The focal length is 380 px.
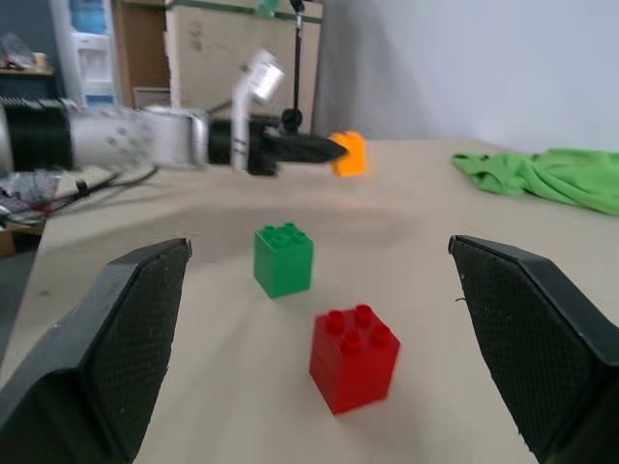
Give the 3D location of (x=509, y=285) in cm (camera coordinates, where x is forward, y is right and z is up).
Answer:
(7.6, 4.1, -1.1)

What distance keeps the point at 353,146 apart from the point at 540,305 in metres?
0.35

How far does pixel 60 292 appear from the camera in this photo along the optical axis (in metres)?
0.26

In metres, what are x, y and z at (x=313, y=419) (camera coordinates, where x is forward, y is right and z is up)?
(0.182, 0.005, -0.091)

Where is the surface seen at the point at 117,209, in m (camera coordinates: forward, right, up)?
(0.378, -0.185, 0.020)

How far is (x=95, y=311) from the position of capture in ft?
0.21

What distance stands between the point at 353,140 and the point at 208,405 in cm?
29.9

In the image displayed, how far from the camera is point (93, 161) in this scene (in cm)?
31.4

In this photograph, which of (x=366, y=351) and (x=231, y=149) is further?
(x=231, y=149)

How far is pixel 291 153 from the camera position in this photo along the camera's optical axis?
366mm

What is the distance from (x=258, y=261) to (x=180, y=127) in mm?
146

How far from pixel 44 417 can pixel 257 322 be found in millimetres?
194

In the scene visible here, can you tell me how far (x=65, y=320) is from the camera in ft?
0.20

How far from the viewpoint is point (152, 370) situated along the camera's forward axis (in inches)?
2.96

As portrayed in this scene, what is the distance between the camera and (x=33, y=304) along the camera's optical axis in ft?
0.80

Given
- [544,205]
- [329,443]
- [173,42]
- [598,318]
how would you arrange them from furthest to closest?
[173,42] > [544,205] > [329,443] > [598,318]

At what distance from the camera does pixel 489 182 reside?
1.752ft

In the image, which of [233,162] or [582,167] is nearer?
[233,162]

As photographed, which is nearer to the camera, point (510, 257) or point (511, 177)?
point (510, 257)

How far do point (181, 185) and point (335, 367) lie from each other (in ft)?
1.10

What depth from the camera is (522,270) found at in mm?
74

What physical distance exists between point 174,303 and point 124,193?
36.6 centimetres

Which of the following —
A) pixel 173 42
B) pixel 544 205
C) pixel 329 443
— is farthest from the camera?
pixel 173 42
